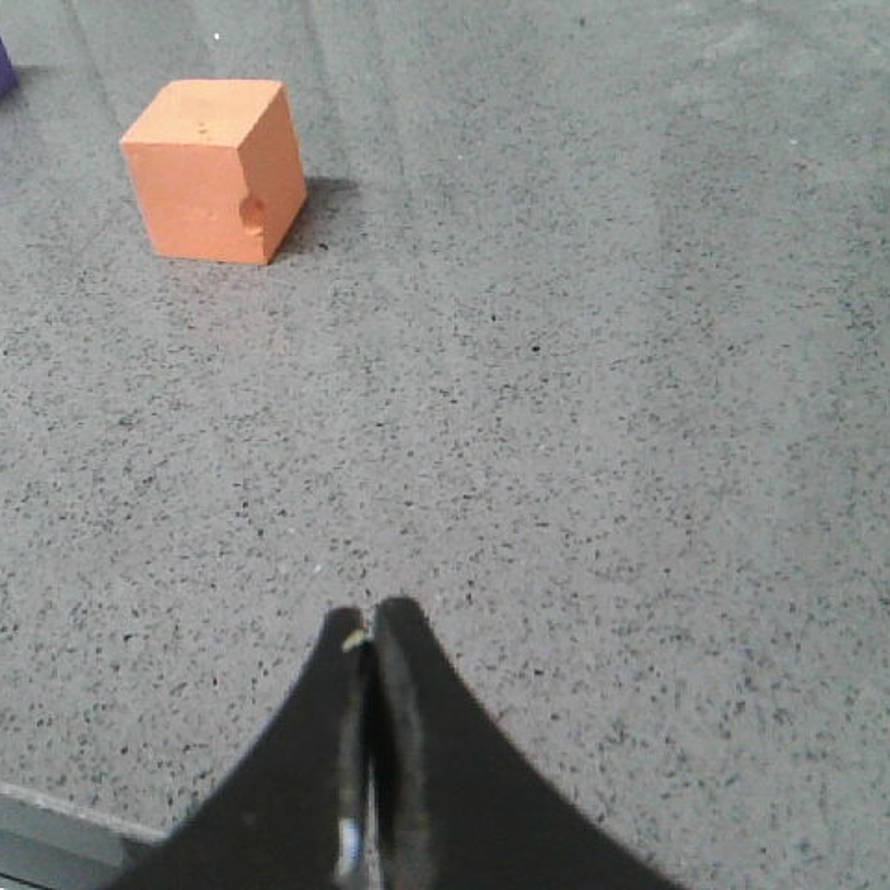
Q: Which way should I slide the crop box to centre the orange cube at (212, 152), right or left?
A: left
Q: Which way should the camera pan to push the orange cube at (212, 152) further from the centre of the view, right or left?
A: right
